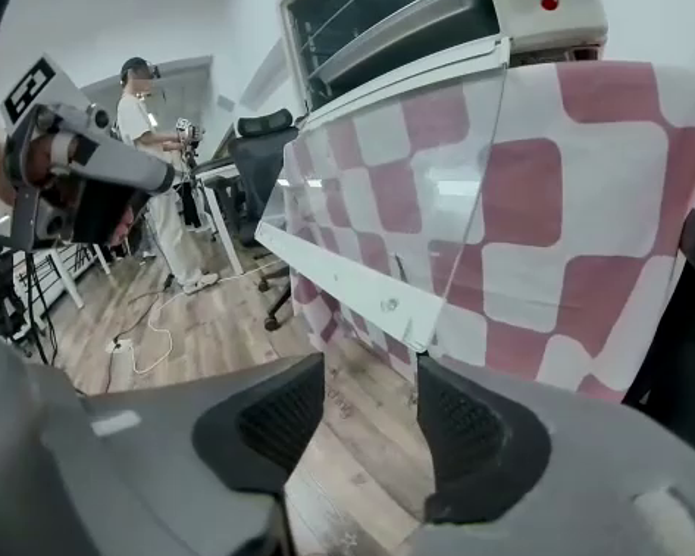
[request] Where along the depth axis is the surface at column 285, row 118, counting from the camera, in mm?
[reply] roughly 1184 mm
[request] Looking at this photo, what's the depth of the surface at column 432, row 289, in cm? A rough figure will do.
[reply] roughly 26 cm
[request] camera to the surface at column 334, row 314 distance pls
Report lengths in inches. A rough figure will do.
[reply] roughly 25 in
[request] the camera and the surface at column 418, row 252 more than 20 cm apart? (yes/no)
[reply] yes
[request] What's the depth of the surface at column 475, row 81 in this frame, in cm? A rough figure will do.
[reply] roughly 11 cm
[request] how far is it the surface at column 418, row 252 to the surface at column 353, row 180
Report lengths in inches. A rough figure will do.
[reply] roughly 5 in
